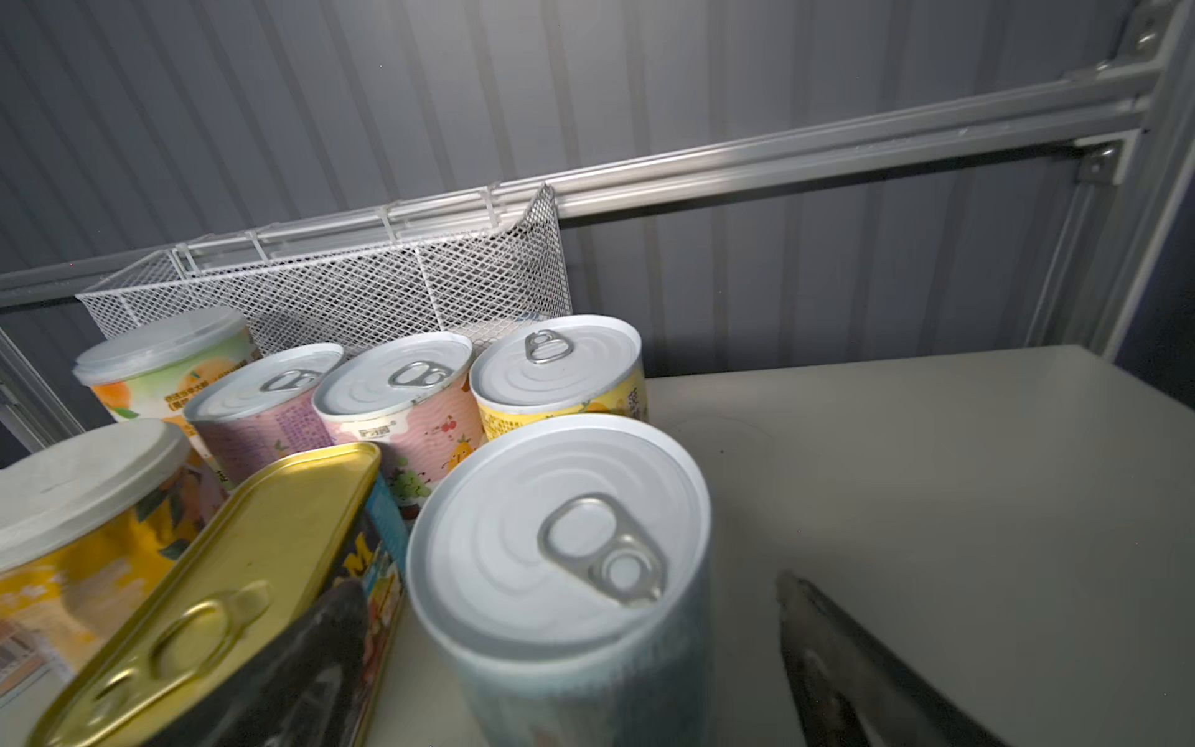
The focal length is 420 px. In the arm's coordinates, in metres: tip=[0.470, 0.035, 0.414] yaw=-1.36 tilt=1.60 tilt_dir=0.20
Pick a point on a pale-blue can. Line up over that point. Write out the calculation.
Pale-blue can: pixel (562, 556)
Where the gripper would land: (570, 603)
Error right in the picture ≈ 0.000 m
Error up in the picture ≈ 0.000 m
Picture right, in the arm's axes = (cos(yaw), sin(yaw)) = (cos(-1.36), sin(-1.36)) = (0.209, -0.978)
Picture up, in the arm's axes = (-sin(yaw), cos(yaw)) = (0.978, 0.209)
Move = error right × picture right + error up × picture up = 0.000 × (0.209, -0.978) + 0.000 × (0.978, 0.209) = (0.000, 0.000) m
Goal = tip + move = (0.470, 0.035) + (0.000, 0.000) = (0.470, 0.035) m
Length of the move = √(0.000² + 0.000²) = 0.000 m
Lined up already (within 0.02 m)? 0.000 < 0.02, so yes
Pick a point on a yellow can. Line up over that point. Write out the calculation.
Yellow can: pixel (562, 381)
Where the gripper would land: (570, 603)
Error right in the picture ≈ -0.001 m
Error up in the picture ≈ 0.079 m
Picture right, in the arm's axes = (cos(yaw), sin(yaw)) = (cos(-1.36), sin(-1.36)) = (0.209, -0.978)
Picture up, in the arm's axes = (-sin(yaw), cos(yaw)) = (0.978, 0.209)
Move = error right × picture right + error up × picture up = -0.001 × (0.209, -0.978) + 0.079 × (0.978, 0.209) = (0.077, 0.017) m
Goal = tip + move = (0.470, 0.035) + (0.077, 0.017) = (0.547, 0.052) m
Length of the move = √(0.077² + 0.017²) = 0.079 m
Lined up already (within 0.02 m)? 0.079 ≥ 0.02, so no
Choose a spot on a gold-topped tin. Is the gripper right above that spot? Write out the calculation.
Gold-topped tin: pixel (259, 549)
Where the gripper would land: (570, 603)
Error right in the picture ≈ -0.102 m
Error up in the picture ≈ 0.035 m
Picture right, in the arm's axes = (cos(yaw), sin(yaw)) = (cos(-1.36), sin(-1.36)) = (0.209, -0.978)
Picture up, in the arm's axes = (-sin(yaw), cos(yaw)) = (0.978, 0.209)
Move = error right × picture right + error up × picture up = -0.102 × (0.209, -0.978) + 0.035 × (0.978, 0.209) = (0.013, 0.107) m
Goal = tip + move = (0.470, 0.035) + (0.013, 0.107) = (0.483, 0.142) m
Length of the move = √(0.013² + 0.107²) = 0.108 m
Lined up (within 0.02 m)? 0.108 ≥ 0.02, so no
